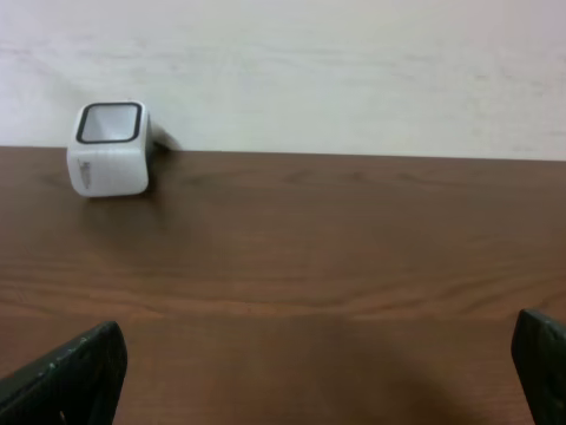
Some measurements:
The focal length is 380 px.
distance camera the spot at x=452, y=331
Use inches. 11.8 inches.
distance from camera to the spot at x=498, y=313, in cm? 31.5 centimetres.
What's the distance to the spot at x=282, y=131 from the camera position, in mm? 599 millimetres.
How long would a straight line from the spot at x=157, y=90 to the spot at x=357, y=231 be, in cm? 37.1 centimetres.
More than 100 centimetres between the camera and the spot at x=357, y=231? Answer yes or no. No.
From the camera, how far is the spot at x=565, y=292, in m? 0.336 metres.
